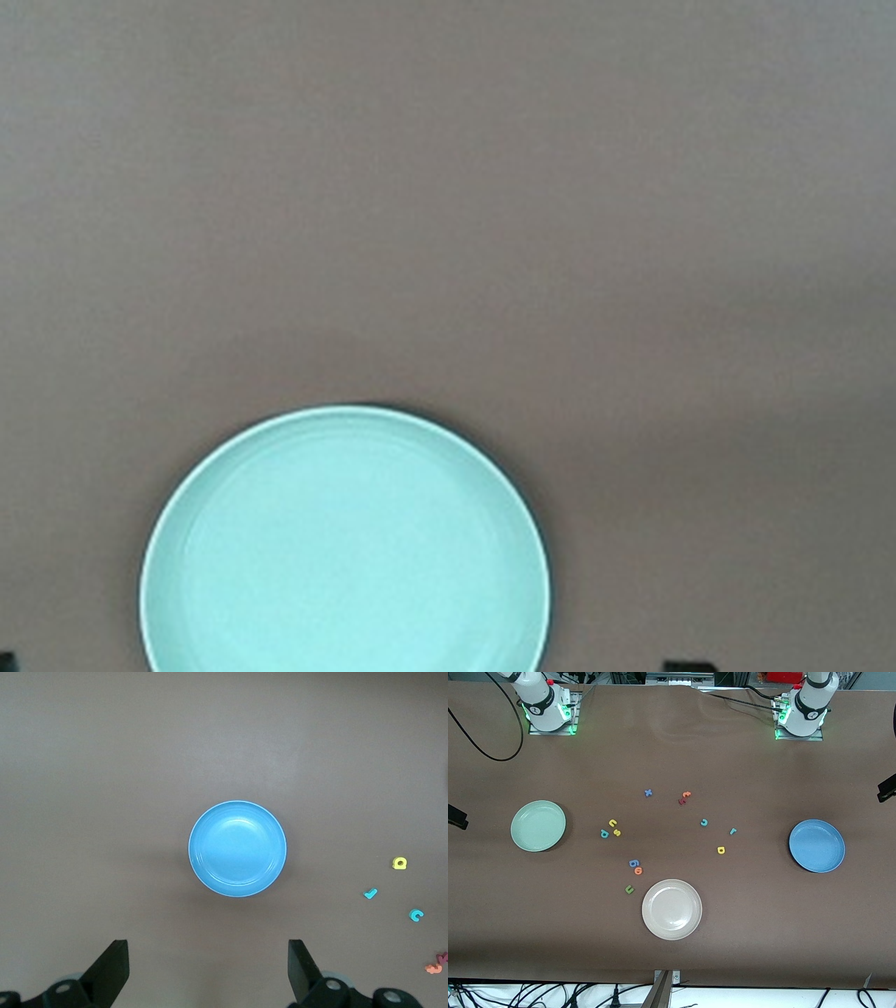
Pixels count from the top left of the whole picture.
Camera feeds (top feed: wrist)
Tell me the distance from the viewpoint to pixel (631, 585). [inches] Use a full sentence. Pixel (631, 585) appears at a camera distance of 22.1 inches.
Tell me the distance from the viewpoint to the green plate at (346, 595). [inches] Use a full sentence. The green plate at (346, 595) appears at a camera distance of 21.6 inches.
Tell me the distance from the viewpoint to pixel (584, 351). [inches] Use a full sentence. Pixel (584, 351) appears at a camera distance of 21.2 inches.
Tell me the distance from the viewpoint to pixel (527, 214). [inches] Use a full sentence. Pixel (527, 214) appears at a camera distance of 20.7 inches.
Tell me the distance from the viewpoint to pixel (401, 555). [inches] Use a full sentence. Pixel (401, 555) appears at a camera distance of 21.6 inches.
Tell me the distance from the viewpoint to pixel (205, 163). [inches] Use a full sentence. Pixel (205, 163) appears at a camera distance of 20.2 inches.
